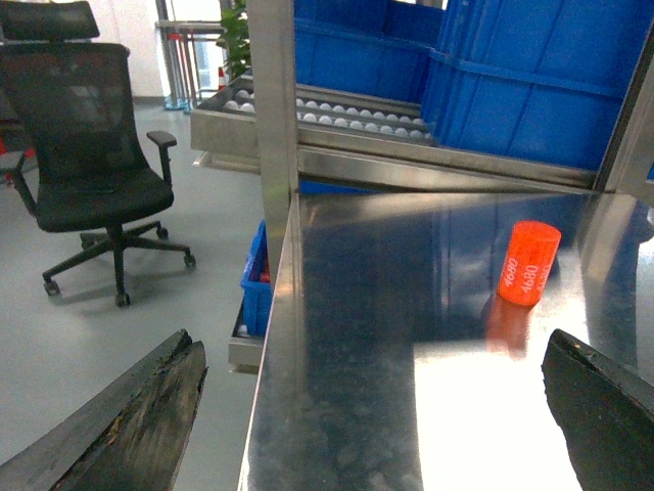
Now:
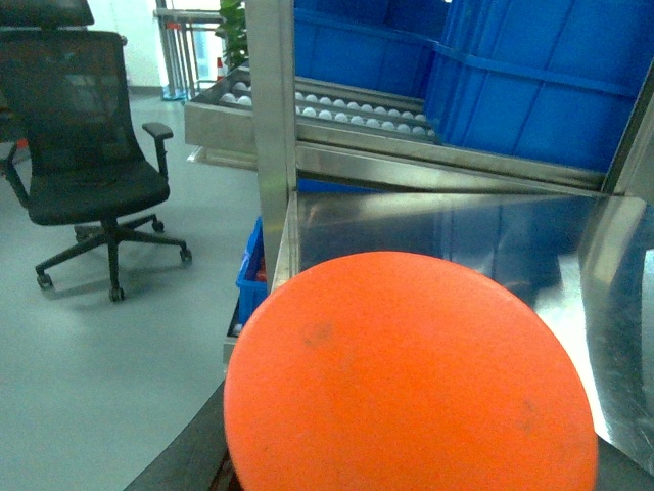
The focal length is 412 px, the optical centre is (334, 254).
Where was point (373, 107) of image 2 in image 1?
[372, 112]
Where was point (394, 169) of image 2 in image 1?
[393, 170]
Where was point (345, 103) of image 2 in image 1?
[345, 109]
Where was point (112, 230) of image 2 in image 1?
[118, 237]
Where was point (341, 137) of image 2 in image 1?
[341, 140]
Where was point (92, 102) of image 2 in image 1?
[96, 112]
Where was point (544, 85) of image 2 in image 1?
[535, 88]
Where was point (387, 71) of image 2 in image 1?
[385, 77]
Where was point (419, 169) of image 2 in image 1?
[416, 170]
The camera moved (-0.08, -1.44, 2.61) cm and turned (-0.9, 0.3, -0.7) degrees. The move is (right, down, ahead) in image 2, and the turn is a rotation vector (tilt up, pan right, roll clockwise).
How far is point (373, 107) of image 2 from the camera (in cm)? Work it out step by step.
Same point in image 1: (372, 112)
Lens distortion: small
Without the rotation = (372, 112) rotated by (0.9, -0.3, 0.7) degrees = (372, 105)
Parallax in y = 105 - 107 = -2 px, too small to triangulate
Depth ≈ 108.8 cm
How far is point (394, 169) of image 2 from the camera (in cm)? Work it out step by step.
Same point in image 1: (393, 170)
Lens distortion: small
Without the rotation = (393, 170) rotated by (0.9, -0.3, 0.7) degrees = (392, 164)
Parallax in y = 164 - 169 = -5 px, too small to triangulate
Depth ≈ 71.3 cm
